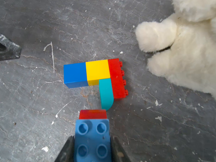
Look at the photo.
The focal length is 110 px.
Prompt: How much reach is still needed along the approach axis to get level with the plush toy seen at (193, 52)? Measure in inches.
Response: The plush toy seen at (193, 52) is 3.1 in ahead.

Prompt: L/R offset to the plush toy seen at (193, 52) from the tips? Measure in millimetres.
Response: Should be 131 mm to the right.

